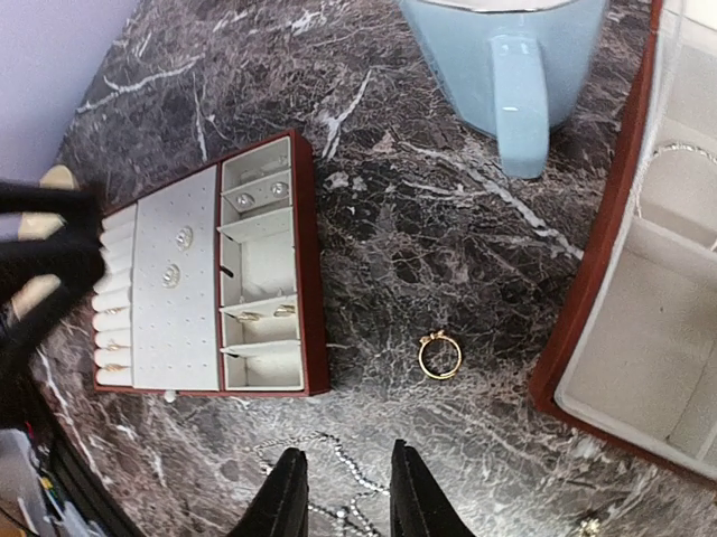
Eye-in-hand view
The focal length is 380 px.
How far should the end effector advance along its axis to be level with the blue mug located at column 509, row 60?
4.9 cm.
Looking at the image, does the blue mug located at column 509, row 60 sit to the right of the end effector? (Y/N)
Y.
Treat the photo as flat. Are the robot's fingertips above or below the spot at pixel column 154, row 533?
Above.
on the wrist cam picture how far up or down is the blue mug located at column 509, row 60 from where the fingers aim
Up: 10.2 cm.
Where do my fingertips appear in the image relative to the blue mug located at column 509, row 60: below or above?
Below.
